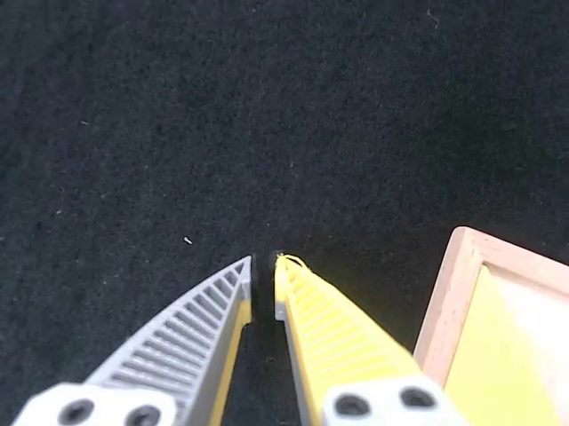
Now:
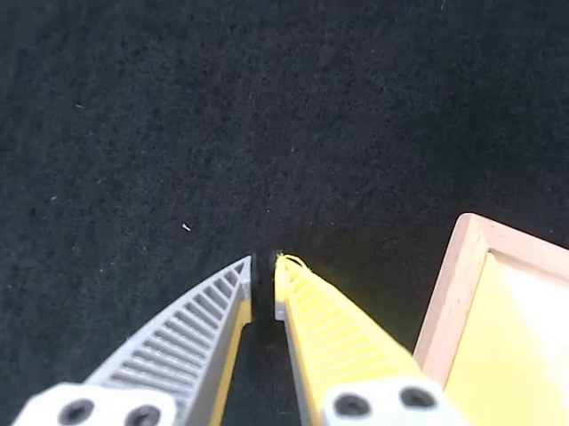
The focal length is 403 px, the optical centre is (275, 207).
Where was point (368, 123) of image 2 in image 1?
[365, 139]
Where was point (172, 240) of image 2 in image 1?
[174, 253]
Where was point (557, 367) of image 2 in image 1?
[550, 378]
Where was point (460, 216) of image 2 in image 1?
[455, 229]
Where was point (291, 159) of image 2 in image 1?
[290, 174]
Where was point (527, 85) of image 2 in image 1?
[519, 102]
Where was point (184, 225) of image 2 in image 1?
[186, 239]
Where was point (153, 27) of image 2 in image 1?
[156, 46]
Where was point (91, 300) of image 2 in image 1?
[94, 312]
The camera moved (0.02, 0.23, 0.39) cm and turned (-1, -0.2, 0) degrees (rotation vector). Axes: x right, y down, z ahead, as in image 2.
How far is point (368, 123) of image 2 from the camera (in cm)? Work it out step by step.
Same point in image 1: (365, 139)
Lens distortion: small
Corrected for the turn = (365, 139) rotated by (1, 0.2, 0) degrees = (367, 132)
Parallax in y = 132 - 123 = 9 px, too small to triangulate
Depth ~ 14.8 cm
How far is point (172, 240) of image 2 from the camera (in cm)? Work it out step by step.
Same point in image 1: (174, 253)
Lens distortion: small
Corrected for the turn = (174, 253) rotated by (1, 0.2, 0) degrees = (176, 246)
Parallax in y = 246 - 240 = 6 px, too small to triangulate
Depth ~ 13.9 cm
